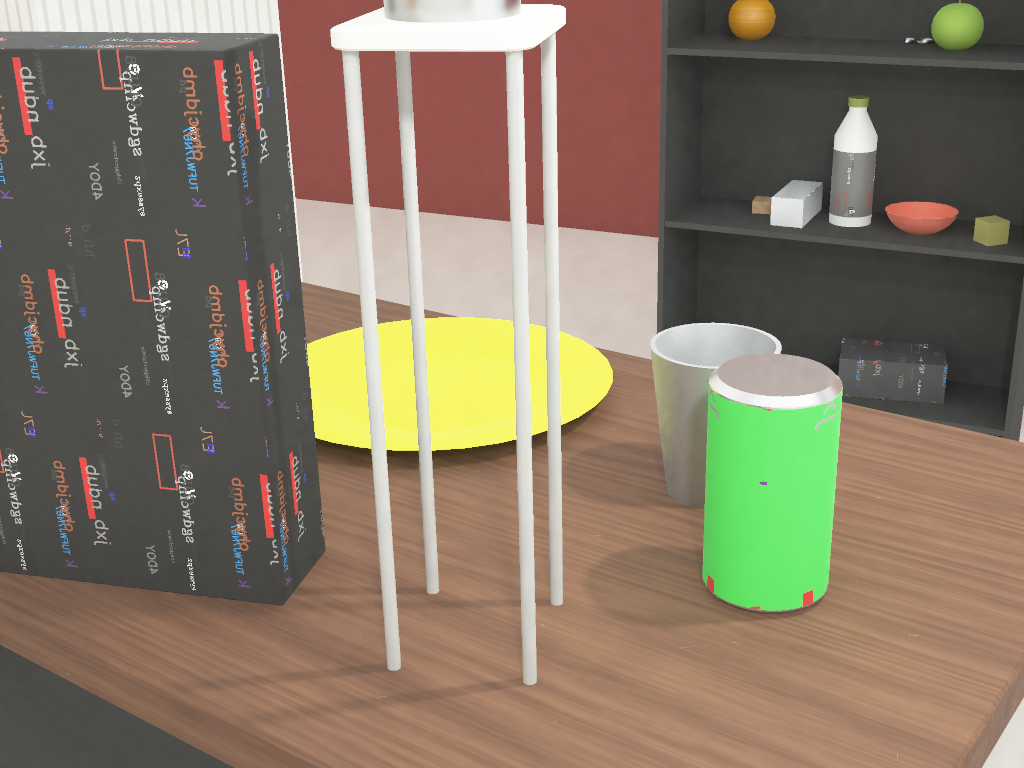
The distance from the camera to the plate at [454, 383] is ninety-seven centimetres.
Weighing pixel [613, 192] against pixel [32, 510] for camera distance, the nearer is pixel [32, 510].
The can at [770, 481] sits sixty-five centimetres from the camera.
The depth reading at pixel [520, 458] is fifty-eight centimetres.
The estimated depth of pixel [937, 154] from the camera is two hundred three centimetres.
